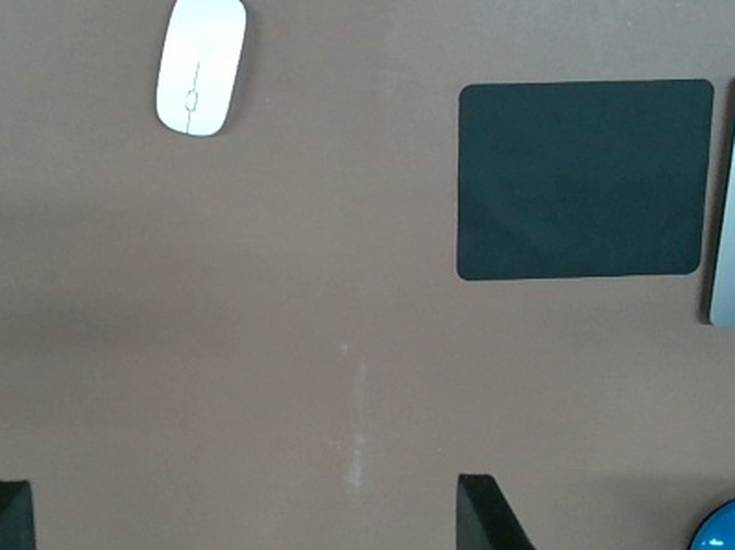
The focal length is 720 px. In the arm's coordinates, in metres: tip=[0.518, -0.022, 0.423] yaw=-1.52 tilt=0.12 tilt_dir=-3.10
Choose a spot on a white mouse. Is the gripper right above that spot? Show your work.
White mouse: pixel (207, 23)
Spot straight below the gripper: (281, 186)
Error right in the image ≈ -0.052 m
Error up in the image ≈ 0.131 m
Image right, in the arm's axes = (cos(yaw), sin(yaw)) = (cos(-1.52), sin(-1.52)) = (0.051, -0.999)
Image up, in the arm's axes = (-sin(yaw), cos(yaw)) = (0.999, 0.051)
Move = error right * image right + error up * image up = -0.052 * (0.051, -0.999) + 0.131 * (0.999, 0.051) = (0.128, 0.059) m
New position = tip + move = (0.518, -0.022) + (0.128, 0.059) = (0.646, 0.037) m
Length of the move = sqrt(0.128^2 + 0.059^2) = 0.141 m
Lined up (within 0.02 m)? 0.141 >= 0.02, so no
